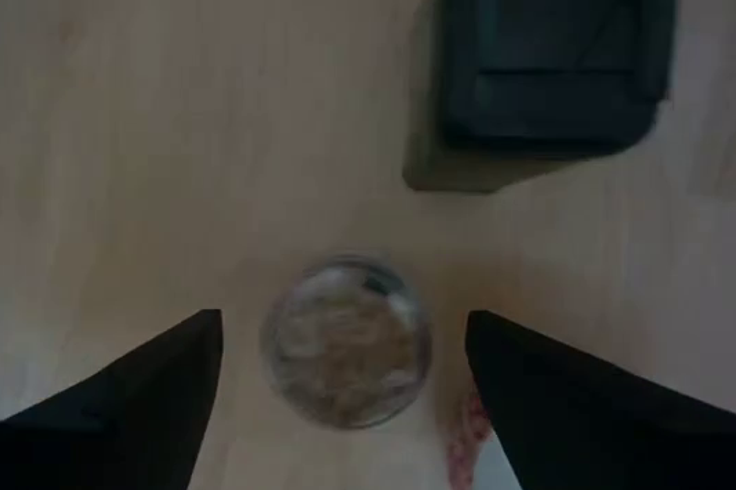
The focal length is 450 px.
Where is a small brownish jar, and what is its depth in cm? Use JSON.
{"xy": [347, 343], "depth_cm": 15.0}
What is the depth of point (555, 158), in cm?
6.8
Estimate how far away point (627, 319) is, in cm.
13.6
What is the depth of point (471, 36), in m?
0.064
